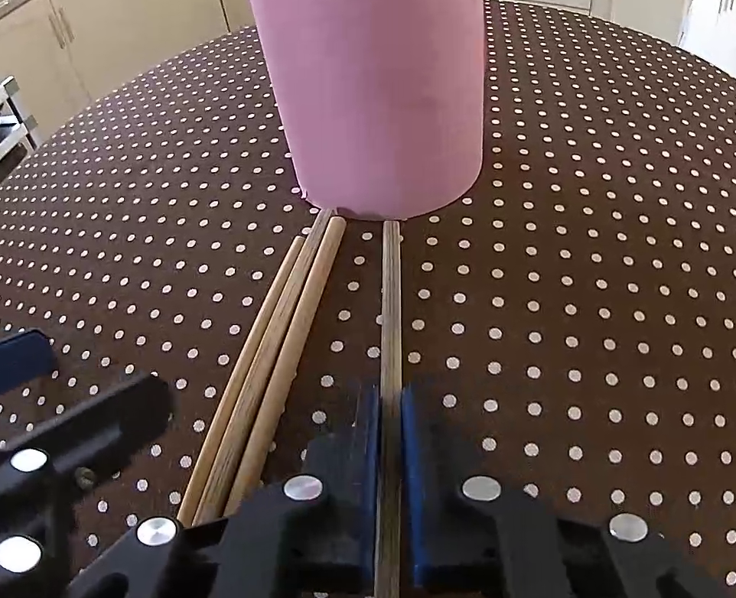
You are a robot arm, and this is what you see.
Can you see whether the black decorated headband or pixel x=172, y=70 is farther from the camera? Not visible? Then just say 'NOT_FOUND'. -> NOT_FOUND
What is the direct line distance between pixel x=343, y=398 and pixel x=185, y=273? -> It's about 8 centimeters.
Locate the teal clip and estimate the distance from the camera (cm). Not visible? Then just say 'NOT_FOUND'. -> NOT_FOUND
